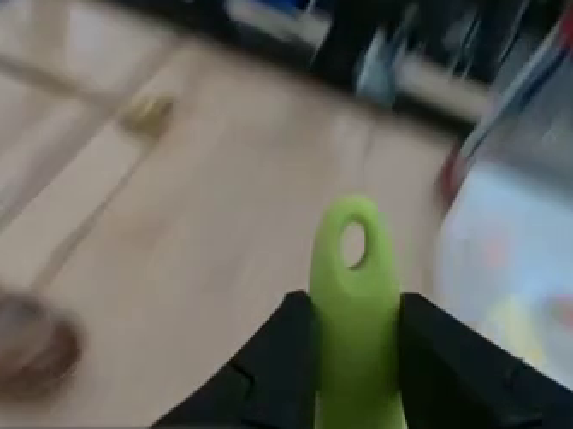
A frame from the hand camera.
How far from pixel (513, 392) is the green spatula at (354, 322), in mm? 36 mm.
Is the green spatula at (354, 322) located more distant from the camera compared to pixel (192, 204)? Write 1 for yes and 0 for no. 0
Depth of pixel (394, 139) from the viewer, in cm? 64.0 cm.
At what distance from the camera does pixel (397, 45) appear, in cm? 68.5 cm.
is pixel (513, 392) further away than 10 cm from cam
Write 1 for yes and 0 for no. 0
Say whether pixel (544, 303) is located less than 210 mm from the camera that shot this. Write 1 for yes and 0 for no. 0
